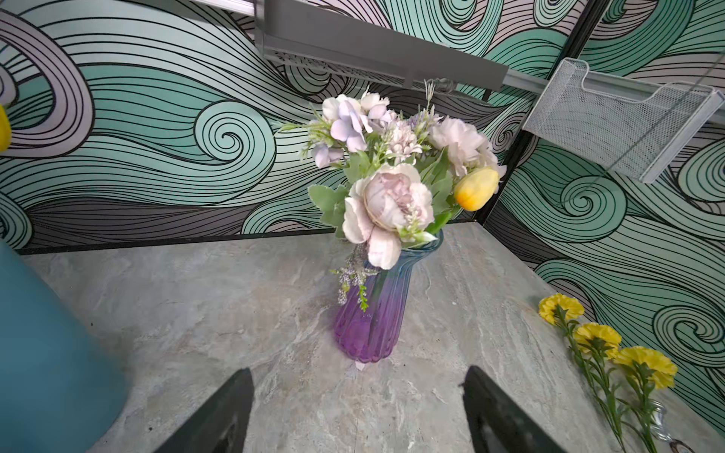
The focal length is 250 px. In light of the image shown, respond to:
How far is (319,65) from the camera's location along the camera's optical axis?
32.9 cm

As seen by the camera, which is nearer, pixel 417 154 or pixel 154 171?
pixel 417 154

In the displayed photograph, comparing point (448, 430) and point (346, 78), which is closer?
point (448, 430)

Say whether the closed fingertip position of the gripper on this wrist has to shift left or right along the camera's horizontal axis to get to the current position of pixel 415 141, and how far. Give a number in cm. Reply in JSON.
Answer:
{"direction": "right", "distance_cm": 5.9}

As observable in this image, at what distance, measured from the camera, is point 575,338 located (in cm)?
50.2

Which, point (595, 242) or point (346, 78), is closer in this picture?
point (346, 78)

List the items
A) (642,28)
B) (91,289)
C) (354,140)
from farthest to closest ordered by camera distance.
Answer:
(642,28)
(91,289)
(354,140)

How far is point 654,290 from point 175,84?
99.1 cm

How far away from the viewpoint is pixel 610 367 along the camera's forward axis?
487 millimetres

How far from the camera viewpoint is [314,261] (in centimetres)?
55.0

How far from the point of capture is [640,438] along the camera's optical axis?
39.4 cm

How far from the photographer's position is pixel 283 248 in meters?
0.56

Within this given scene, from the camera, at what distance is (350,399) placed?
0.35 m

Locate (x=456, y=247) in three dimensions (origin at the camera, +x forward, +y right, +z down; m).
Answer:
(0.711, 0.276, 0.042)

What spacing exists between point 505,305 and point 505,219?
1.150 feet

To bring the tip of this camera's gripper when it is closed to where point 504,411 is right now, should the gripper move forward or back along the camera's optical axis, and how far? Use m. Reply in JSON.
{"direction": "back", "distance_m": 0.025}

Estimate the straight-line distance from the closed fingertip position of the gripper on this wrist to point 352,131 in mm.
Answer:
205

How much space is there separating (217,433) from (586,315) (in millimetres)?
858

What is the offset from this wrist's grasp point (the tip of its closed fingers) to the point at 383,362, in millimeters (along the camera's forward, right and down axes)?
(310, 40, 146)

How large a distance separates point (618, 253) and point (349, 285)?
0.71m

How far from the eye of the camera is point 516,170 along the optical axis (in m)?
0.78

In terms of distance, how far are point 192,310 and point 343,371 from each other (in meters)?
0.26

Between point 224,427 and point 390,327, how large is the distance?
308 mm

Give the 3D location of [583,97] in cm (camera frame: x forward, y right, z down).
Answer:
(54.5, 48.7, -27.0)

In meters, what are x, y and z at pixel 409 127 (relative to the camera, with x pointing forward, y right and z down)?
(0.263, 0.053, -0.101)

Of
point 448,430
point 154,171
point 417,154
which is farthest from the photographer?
point 154,171

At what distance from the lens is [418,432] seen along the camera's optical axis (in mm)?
339
